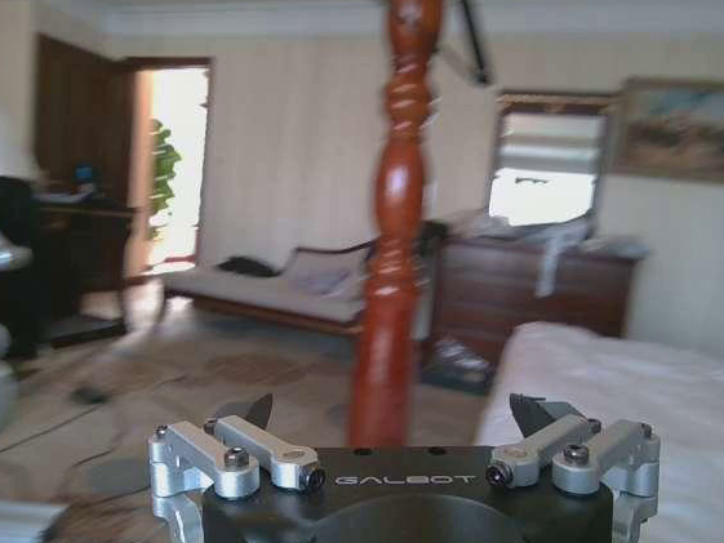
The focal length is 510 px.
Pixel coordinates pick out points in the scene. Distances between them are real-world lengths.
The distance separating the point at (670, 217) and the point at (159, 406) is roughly 3.2 meters.
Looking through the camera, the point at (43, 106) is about 3.8 meters away.
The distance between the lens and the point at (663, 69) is 3.2 meters.
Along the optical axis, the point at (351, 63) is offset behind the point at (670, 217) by 0.6 meters.
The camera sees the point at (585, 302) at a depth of 3.0 meters.
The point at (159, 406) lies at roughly 2.2 meters from the camera.
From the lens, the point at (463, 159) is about 3.6 meters away.
